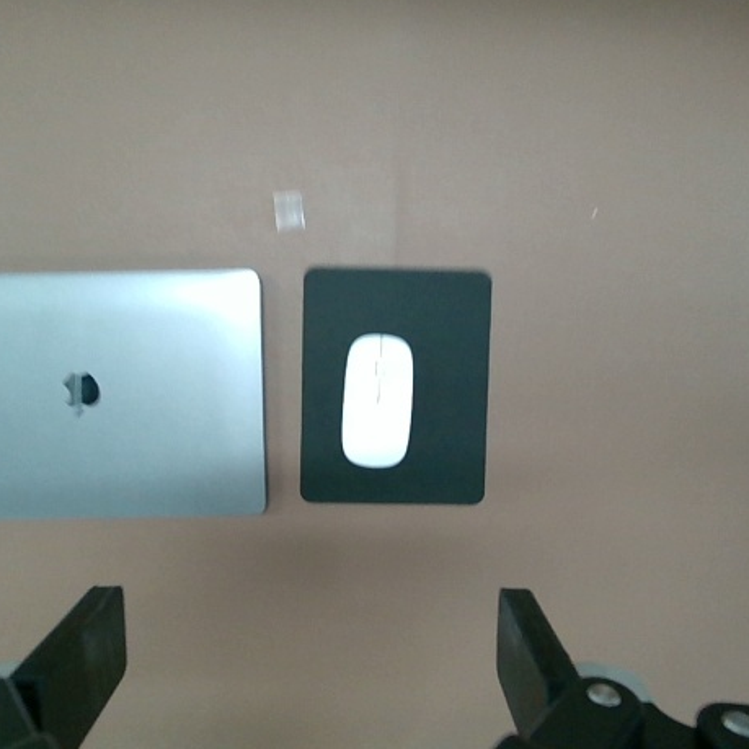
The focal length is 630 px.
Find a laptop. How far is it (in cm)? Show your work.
Position in the image: (70, 394)
Edge pixels: (80, 272), (85, 515)
Size in the image = sqrt((85 - 80)^2 + (515 - 272)^2) = 243 px
Physical size ≈ 21.1 cm
Distance = focal length * physical size / size in the image = 630 * 21.1 / 243 = 54.7 cm
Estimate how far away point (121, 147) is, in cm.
53.5
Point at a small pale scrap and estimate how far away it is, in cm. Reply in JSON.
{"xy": [288, 201], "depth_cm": 54.1}
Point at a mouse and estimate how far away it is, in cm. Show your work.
Position in the image: (377, 369)
Edge pixels: (376, 333), (376, 467)
Size in the image = 467 - 333 = 134 px
Physical size ≈ 11.8 cm
Distance = focal length * physical size / size in the image = 630 * 11.8 / 134 = 55.5 cm
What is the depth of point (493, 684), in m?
0.578
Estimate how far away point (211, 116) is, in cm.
53.4
